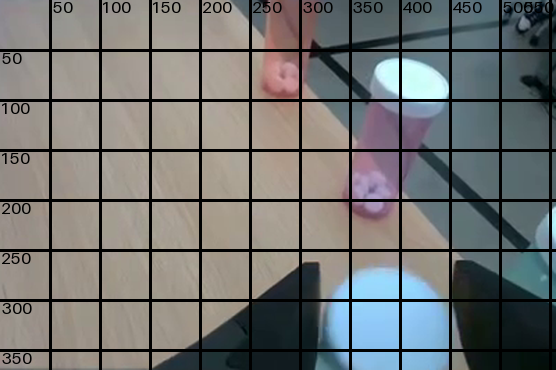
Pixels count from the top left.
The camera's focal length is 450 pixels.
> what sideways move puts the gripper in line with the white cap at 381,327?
0.003 m left
